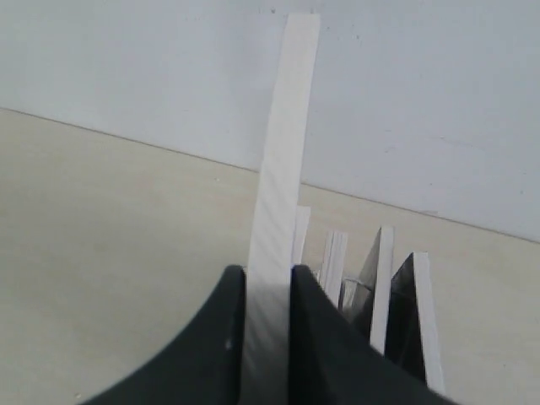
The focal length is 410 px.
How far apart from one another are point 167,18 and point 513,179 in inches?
17.22

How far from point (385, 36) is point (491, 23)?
89mm

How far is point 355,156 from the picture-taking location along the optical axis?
548 mm

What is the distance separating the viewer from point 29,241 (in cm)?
61.9

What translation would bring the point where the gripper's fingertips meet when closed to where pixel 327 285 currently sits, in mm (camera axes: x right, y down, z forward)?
(46, 46, 202)

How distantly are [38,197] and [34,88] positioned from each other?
0.616ft

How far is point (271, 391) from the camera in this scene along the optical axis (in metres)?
0.093

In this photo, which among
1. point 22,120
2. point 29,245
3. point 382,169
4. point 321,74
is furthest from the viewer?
point 22,120

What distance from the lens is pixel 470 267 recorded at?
1.772ft

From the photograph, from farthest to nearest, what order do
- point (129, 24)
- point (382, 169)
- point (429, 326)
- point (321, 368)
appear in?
point (382, 169) → point (129, 24) → point (429, 326) → point (321, 368)

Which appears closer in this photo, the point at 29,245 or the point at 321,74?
the point at 321,74

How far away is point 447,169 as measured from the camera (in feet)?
1.665

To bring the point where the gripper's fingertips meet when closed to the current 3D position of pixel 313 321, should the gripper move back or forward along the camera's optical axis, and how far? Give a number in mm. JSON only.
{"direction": "back", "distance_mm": 34}

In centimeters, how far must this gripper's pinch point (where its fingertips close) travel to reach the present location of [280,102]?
5.6

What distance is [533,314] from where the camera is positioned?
1.641 ft

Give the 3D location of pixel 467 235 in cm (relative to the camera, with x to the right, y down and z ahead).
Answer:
(26.9, 6.9, 56.8)

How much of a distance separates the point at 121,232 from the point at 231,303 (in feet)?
1.852

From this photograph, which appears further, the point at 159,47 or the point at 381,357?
the point at 159,47

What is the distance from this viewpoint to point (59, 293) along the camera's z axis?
0.566 m

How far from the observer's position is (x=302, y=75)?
12.6 centimetres

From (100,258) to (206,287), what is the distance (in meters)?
0.163

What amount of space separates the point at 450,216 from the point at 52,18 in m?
0.593

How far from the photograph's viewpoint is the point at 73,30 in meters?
0.552

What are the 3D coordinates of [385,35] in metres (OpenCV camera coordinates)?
(0.111, -0.141, 0.398)

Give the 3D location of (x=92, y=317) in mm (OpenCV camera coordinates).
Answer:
(-228, 172, 542)

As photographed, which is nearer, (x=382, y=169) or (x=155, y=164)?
(x=382, y=169)

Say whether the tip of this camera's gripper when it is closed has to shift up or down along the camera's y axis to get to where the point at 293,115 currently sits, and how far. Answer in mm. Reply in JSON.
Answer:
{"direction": "up", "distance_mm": 52}
